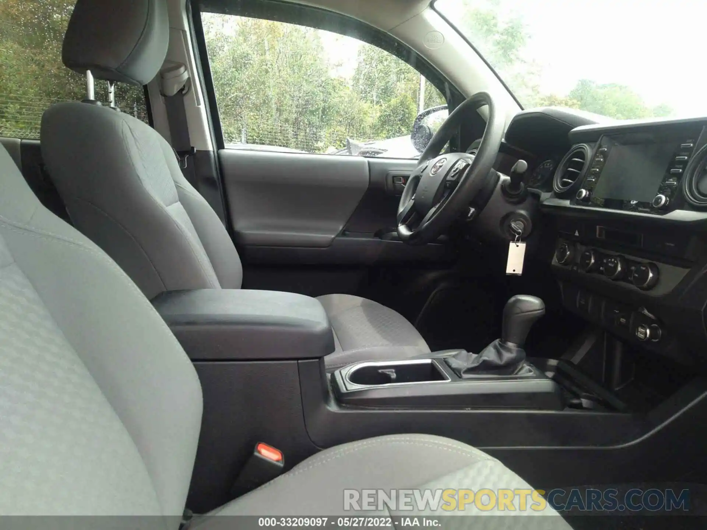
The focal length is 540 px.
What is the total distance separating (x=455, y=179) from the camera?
1.44 meters

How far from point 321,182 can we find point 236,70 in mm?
523

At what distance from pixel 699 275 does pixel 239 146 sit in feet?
5.43

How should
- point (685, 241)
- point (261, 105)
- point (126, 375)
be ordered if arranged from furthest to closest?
point (261, 105), point (685, 241), point (126, 375)

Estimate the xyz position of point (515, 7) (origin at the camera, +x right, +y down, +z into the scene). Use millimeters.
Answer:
(525, -834, 1732)

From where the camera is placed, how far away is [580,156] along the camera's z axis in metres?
1.33

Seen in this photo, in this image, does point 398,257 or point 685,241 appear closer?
point 685,241

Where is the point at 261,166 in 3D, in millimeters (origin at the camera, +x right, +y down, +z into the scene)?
(-357, -381, 2072)

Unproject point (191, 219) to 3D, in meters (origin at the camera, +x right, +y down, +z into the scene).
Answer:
(-0.44, -0.12, 1.45)

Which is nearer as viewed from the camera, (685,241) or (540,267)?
(685,241)

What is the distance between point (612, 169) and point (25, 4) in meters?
1.74

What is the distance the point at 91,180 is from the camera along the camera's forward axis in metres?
1.03

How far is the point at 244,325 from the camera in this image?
917mm

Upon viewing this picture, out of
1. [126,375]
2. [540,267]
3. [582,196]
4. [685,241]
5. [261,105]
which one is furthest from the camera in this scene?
[261,105]

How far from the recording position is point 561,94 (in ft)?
5.32

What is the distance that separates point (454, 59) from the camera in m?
1.87

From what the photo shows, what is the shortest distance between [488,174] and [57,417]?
3.45 feet

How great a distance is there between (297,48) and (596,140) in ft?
3.85

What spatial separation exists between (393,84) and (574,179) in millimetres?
929

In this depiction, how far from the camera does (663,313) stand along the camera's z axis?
106 centimetres

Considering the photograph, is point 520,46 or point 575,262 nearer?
point 575,262

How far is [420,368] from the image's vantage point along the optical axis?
46.7 inches

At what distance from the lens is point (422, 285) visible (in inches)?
80.4
